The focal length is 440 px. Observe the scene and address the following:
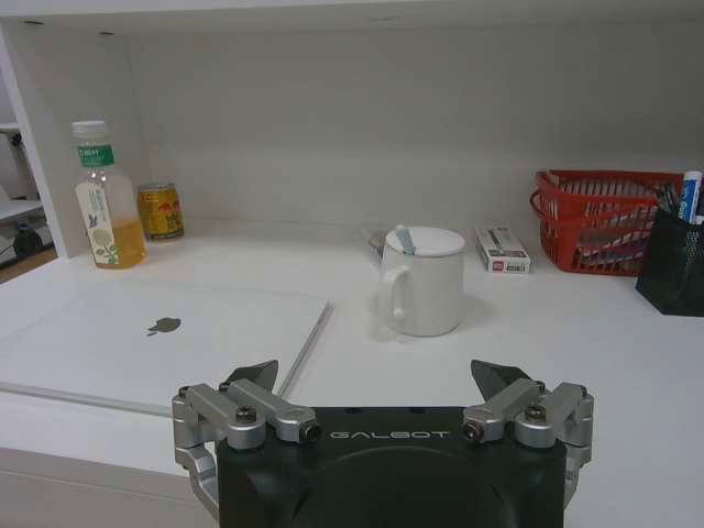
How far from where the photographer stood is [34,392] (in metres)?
0.372

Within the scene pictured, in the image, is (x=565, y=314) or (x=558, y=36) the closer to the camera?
(x=565, y=314)

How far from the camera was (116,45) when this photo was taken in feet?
2.405

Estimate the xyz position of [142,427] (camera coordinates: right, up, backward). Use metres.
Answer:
(-0.168, -0.124, -0.341)

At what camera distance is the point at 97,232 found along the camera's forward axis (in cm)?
60.6

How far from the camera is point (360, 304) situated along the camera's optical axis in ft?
1.743

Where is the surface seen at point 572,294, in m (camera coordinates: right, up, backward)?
(0.278, -0.031, -0.553)

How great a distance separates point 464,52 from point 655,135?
12.77 inches

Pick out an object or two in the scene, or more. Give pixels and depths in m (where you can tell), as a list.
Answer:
- white mug (421,282): 0.437 m
- yellow-and-red can (161,212): 0.713 m
- black mesh pen holder (673,261)
- red basket (600,219): 0.558 m

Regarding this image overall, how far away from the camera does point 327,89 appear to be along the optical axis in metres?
0.728

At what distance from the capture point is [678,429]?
33.8 cm

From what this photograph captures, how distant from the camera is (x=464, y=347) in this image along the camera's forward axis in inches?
17.48

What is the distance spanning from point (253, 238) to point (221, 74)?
0.290 metres

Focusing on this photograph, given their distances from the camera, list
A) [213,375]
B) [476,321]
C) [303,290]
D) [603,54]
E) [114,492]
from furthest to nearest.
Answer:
[603,54]
[303,290]
[476,321]
[213,375]
[114,492]

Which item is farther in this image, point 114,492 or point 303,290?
point 303,290

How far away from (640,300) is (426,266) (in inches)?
11.91

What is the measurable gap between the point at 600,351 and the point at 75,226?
747mm

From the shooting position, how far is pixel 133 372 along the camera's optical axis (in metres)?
0.390
